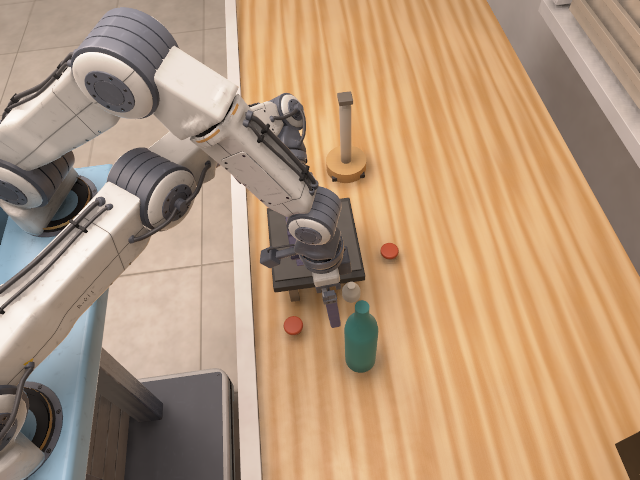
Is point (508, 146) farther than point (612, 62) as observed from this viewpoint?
No

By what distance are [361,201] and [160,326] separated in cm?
119.2

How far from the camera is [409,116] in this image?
4.940 feet

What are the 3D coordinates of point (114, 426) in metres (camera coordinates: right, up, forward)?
(-0.635, -0.576, 1.559)

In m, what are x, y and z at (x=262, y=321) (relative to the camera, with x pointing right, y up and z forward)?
(-0.132, -0.187, 1.159)

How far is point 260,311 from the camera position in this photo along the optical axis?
3.850 ft

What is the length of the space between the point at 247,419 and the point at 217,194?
1.626 metres

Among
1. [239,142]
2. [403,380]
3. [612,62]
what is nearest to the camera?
[239,142]

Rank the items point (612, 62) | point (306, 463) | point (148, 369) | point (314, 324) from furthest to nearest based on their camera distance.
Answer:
point (148, 369)
point (612, 62)
point (314, 324)
point (306, 463)

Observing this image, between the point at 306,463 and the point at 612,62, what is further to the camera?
the point at 612,62

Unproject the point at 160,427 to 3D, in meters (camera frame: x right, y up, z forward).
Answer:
(-0.526, -0.619, 1.666)

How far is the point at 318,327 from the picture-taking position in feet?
3.752

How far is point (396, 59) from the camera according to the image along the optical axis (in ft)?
5.436

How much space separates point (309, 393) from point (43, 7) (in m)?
3.672

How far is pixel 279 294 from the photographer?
1196 mm

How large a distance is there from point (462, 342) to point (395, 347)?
14.7cm

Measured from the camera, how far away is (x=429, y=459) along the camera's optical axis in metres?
0.978

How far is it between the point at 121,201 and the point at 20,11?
3761 mm

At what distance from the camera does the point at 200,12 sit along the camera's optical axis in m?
3.386

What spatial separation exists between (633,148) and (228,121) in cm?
135.2

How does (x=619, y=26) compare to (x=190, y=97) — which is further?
(x=619, y=26)

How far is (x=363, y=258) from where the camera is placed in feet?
4.064

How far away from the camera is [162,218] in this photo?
643 millimetres
